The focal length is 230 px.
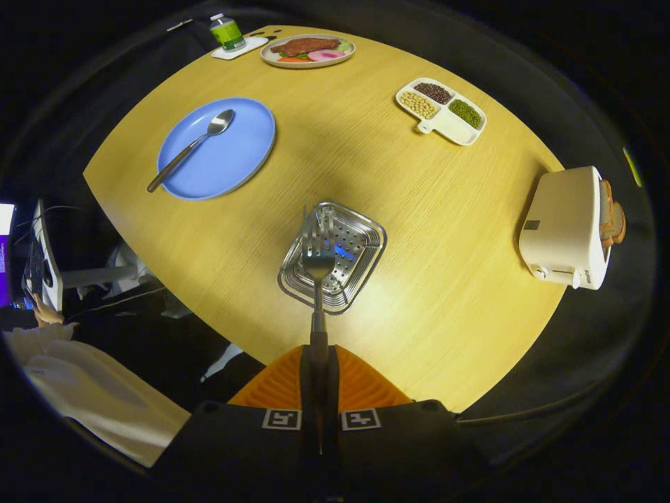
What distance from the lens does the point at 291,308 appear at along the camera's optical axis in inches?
11.93

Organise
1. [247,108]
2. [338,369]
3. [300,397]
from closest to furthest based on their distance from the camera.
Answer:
[300,397], [338,369], [247,108]

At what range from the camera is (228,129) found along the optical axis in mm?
290

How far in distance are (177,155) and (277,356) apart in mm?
389

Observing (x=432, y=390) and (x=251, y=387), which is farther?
(x=432, y=390)

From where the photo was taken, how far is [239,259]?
11.87 inches

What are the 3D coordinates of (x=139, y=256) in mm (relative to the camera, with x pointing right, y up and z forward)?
(-348, -5, 299)

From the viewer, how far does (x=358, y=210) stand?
11.92 inches

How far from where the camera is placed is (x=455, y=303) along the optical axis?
0.304 metres

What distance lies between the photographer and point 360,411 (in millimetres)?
63

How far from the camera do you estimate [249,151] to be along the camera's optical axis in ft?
0.958

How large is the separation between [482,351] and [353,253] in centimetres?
30.8

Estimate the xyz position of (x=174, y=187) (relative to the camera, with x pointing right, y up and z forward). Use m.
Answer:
(-0.255, 0.122, 0.288)

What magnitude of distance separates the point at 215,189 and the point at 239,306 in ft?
0.654

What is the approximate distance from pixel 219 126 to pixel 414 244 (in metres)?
0.368

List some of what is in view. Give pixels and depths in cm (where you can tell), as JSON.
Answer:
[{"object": "wire cutlery holder", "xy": [358, 254]}, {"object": "fork", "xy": [318, 280]}, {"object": "small bottle", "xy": [227, 32]}, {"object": "white toaster", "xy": [566, 227]}, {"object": "blue plate", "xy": [233, 153], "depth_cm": 29.3}, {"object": "yellow wooden worktop", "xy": [429, 280], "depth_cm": 30.3}]

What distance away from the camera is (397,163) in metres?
0.303

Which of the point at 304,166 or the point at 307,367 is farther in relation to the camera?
the point at 304,166
